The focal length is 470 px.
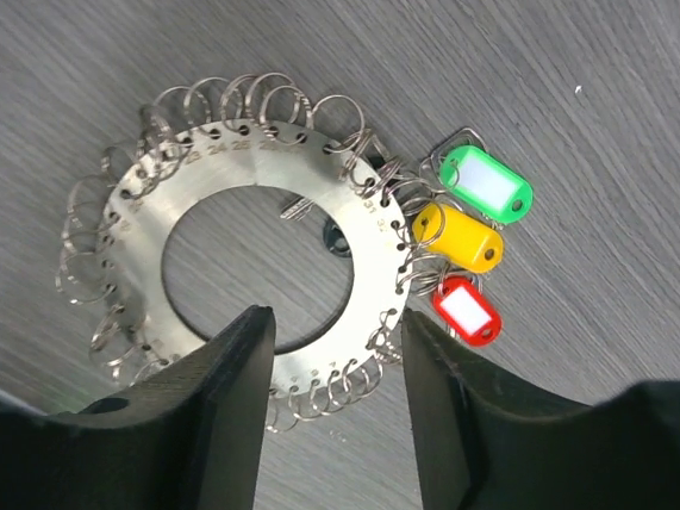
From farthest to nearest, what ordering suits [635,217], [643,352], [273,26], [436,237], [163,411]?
[643,352] → [635,217] → [436,237] → [273,26] → [163,411]

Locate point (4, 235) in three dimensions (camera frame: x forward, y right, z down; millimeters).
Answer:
(194, -139, -8)

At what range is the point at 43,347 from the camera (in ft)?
0.706

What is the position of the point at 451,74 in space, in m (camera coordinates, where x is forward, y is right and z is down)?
(0.190, 0.046, -0.073)

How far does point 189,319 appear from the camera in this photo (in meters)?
0.220

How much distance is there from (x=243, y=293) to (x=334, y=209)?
2.31 inches

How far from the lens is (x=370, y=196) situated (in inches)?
7.87

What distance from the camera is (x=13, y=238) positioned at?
195 millimetres

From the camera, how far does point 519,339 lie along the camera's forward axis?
9.70 inches

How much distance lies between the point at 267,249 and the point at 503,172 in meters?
0.110

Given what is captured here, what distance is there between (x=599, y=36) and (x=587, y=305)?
0.427ft

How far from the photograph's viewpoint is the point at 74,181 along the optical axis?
0.620 ft

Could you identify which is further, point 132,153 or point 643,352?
point 643,352

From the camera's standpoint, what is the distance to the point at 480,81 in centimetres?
19.3

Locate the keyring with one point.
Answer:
[238,168]

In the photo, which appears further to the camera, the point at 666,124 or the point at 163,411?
the point at 666,124

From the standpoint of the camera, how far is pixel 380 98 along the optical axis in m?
0.191

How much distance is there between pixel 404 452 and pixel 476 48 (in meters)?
0.214
